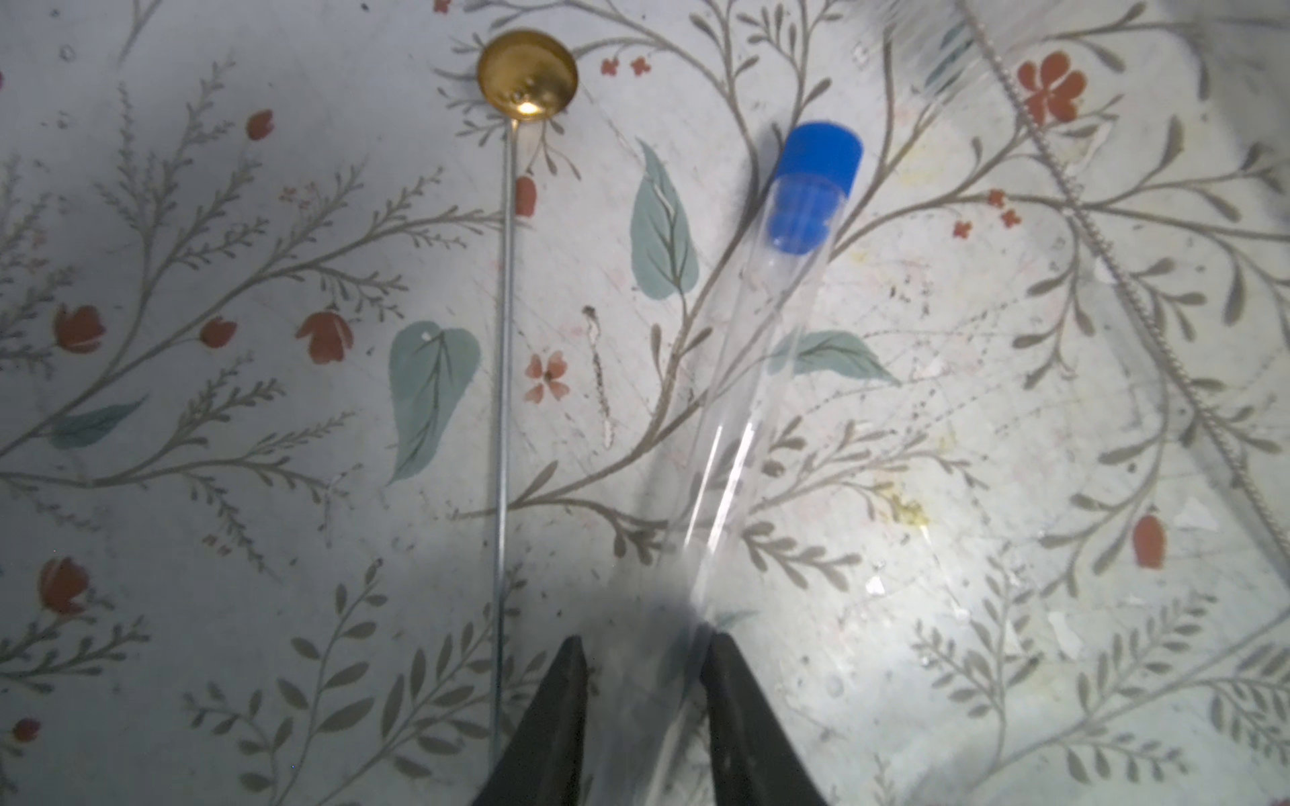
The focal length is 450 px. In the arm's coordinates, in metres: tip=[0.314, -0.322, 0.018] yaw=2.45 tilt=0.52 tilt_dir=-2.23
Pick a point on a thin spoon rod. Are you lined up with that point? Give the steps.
Thin spoon rod: pixel (504, 390)
Going straight down, the gripper lands at: (642, 656)
Error right in the image: about -0.030 m
Error up in the image: about 0.053 m
Image right, in the arm's axes = (cos(yaw), sin(yaw)) = (cos(2.45), sin(2.45)) = (-0.770, 0.638)
Image up, in the arm's axes = (-sin(yaw), cos(yaw)) = (-0.638, -0.770)
Move = error right * image right + error up * image up = -0.030 * (-0.770, 0.638) + 0.053 * (-0.638, -0.770) = (-0.011, -0.060) m
New position = tip + move = (0.314, -0.322) + (-0.011, -0.060) = (0.303, -0.382) m
Length of the move = sqrt((-0.011)^2 + (-0.060)^2) = 0.061 m
Lined up (within 0.02 m)? 0.061 >= 0.02, so no
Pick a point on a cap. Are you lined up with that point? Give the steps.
Cap: pixel (817, 182)
Going straight down, the gripper lands at: (642, 656)
Error right in the image: about 0.036 m
Error up in the image: about 0.092 m
Image right, in the arm's axes = (cos(yaw), sin(yaw)) = (cos(2.45), sin(2.45)) = (-0.770, 0.638)
Image up, in the arm's axes = (-sin(yaw), cos(yaw)) = (-0.638, -0.770)
Move = error right * image right + error up * image up = 0.036 * (-0.770, 0.638) + 0.092 * (-0.638, -0.770) = (-0.086, -0.048) m
New position = tip + move = (0.314, -0.322) + (-0.086, -0.048) = (0.228, -0.370) m
Length of the move = sqrt((-0.086)^2 + (-0.048)^2) = 0.098 m
Lined up (within 0.02 m)? 0.098 >= 0.02, so no
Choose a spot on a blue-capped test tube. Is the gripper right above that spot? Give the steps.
Blue-capped test tube: pixel (761, 363)
Going straight down, the gripper lands at: (642, 656)
Error right in the image: about 0.025 m
Error up in the image: about 0.059 m
Image right, in the arm's axes = (cos(yaw), sin(yaw)) = (cos(2.45), sin(2.45)) = (-0.770, 0.638)
Image up, in the arm's axes = (-sin(yaw), cos(yaw)) = (-0.638, -0.770)
Move = error right * image right + error up * image up = 0.025 * (-0.770, 0.638) + 0.059 * (-0.638, -0.770) = (-0.057, -0.029) m
New position = tip + move = (0.314, -0.322) + (-0.057, -0.029) = (0.257, -0.351) m
Length of the move = sqrt((-0.057)^2 + (-0.029)^2) = 0.064 m
Lined up (within 0.02 m)? 0.064 >= 0.02, so no
